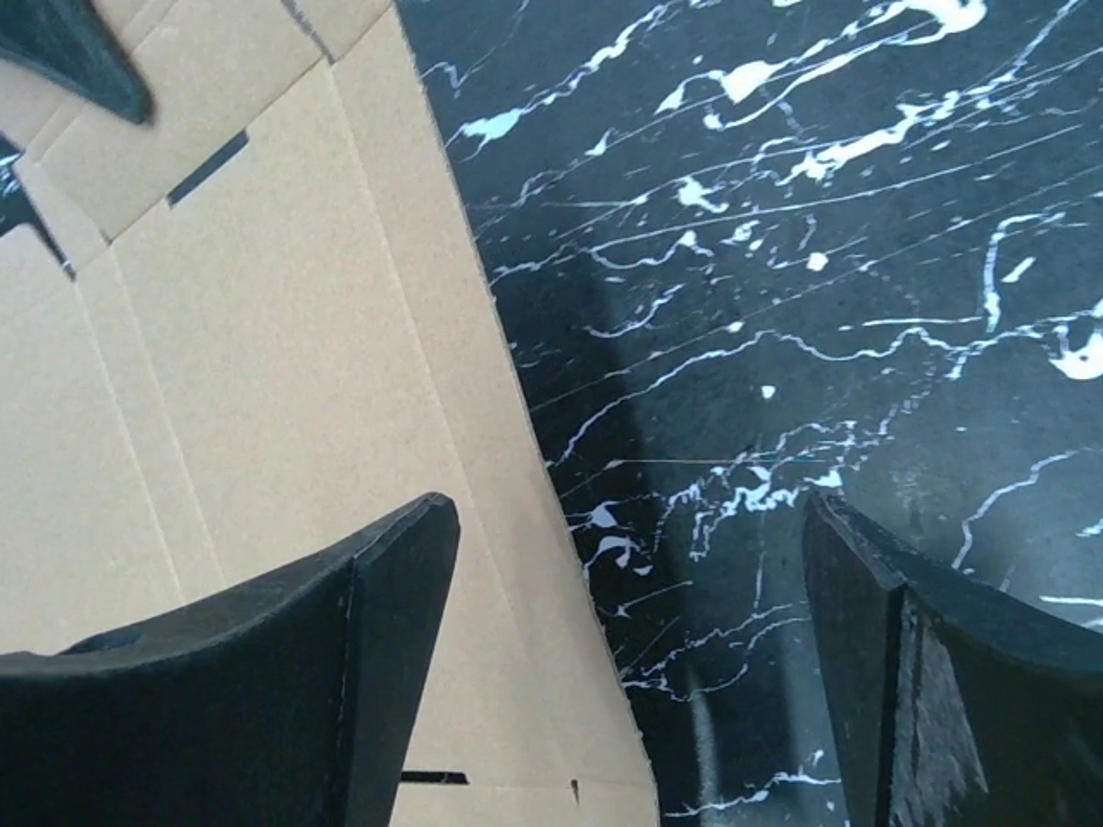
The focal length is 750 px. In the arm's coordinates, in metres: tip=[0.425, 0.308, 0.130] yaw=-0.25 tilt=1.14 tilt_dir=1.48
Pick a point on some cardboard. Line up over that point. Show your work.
Cardboard: pixel (223, 374)
Spot straight below the gripper: (744, 546)
Gap right in the picture ≈ -0.147 m
Gap up in the picture ≈ 0.052 m
Picture right, in the arm's axes = (cos(yaw), sin(yaw)) = (cos(-0.25), sin(-0.25)) = (0.969, -0.247)
Picture up, in the arm's axes = (-sin(yaw), cos(yaw)) = (0.247, 0.969)
Move = gap right × picture right + gap up × picture up = -0.147 × (0.969, -0.247) + 0.052 × (0.247, 0.969) = (-0.130, 0.087) m
Goal = tip + move = (0.425, 0.308) + (-0.130, 0.087) = (0.295, 0.395) m
Length of the move = √((-0.130)² + 0.087²) = 0.156 m
Already lined up (within 0.02 m)? 0.156 ≥ 0.02, so no
